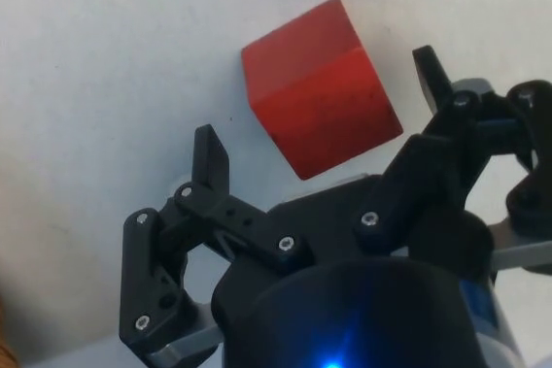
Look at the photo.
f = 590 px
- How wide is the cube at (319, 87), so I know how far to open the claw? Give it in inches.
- Around 1.9 in across.
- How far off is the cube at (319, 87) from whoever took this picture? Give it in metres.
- It's about 0.232 m away.
